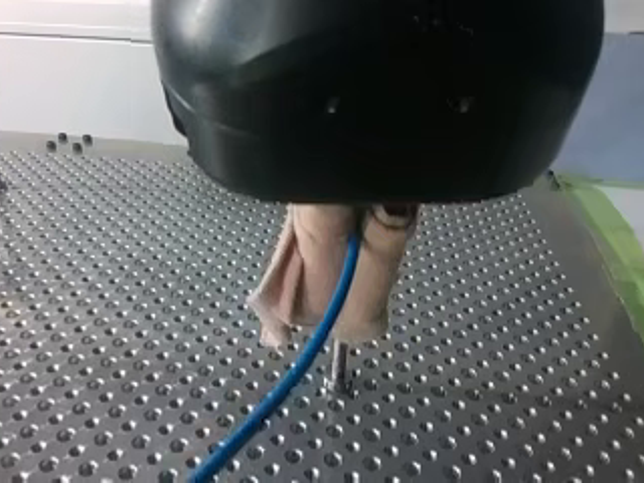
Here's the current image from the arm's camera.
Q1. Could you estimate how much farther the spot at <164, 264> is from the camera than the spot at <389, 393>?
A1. About 0.116 meters.

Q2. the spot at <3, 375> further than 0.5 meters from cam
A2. No.

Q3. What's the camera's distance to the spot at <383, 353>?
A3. Roughly 0.393 meters from the viewpoint.

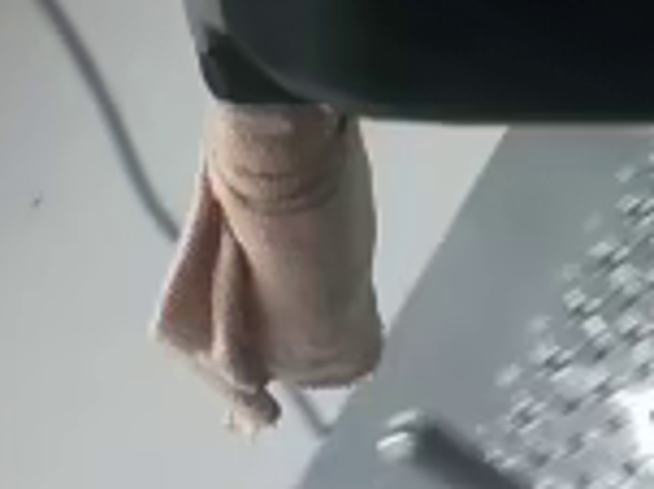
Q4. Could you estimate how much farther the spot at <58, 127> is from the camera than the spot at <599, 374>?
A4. About 1.115 meters.

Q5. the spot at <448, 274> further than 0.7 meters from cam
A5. No.

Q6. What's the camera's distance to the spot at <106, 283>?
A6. Roughly 1.410 meters from the viewpoint.

